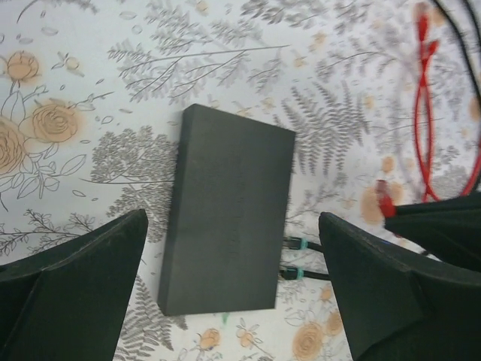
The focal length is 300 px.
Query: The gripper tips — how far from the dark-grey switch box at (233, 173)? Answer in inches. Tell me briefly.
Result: About 3.6 in straight-line.
